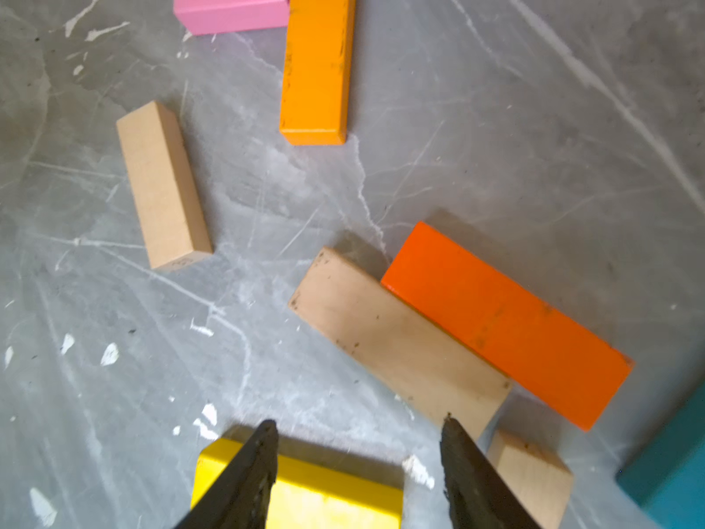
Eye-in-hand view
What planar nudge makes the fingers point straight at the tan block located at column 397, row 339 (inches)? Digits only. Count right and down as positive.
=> (0.7, -0.4)
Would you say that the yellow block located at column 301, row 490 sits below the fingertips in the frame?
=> yes
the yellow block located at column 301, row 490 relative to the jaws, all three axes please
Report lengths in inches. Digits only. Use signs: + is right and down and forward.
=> (-0.9, 1.6, 0.3)
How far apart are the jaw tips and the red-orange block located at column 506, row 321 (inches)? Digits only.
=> 2.7
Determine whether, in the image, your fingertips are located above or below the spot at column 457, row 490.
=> above
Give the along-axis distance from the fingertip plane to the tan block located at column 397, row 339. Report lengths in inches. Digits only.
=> 1.3
